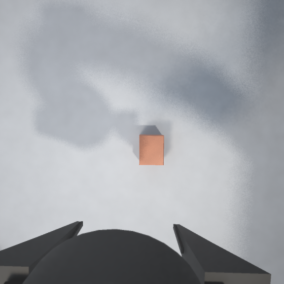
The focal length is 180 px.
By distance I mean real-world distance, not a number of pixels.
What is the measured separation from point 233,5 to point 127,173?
0.977 feet

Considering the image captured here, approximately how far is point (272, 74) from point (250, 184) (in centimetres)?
17.2

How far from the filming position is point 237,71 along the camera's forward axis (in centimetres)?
28.1

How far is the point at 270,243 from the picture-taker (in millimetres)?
301

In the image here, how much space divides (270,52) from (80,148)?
32.6 cm

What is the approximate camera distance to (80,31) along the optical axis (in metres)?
0.278

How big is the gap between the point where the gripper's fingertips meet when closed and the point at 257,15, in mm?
338

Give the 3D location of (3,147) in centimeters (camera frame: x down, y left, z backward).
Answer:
(0.9, 21.9, -29.2)

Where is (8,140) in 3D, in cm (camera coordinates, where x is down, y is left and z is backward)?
(-0.3, 21.0, -29.1)

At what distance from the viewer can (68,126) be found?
11.36 inches

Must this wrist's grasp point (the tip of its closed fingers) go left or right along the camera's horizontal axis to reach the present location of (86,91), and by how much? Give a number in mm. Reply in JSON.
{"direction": "left", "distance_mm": 73}

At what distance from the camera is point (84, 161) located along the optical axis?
0.960ft

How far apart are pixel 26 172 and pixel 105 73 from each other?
0.200 meters

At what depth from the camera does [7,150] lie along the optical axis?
292mm

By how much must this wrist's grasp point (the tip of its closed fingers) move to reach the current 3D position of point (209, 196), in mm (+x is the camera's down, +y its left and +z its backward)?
(16, -120, -135)

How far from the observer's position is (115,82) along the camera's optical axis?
0.929ft

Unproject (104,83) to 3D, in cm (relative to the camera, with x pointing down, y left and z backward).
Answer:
(-9.0, 5.7, -28.3)

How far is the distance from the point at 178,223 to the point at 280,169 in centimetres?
18.3

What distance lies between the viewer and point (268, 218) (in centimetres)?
29.8

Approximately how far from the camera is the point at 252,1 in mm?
273
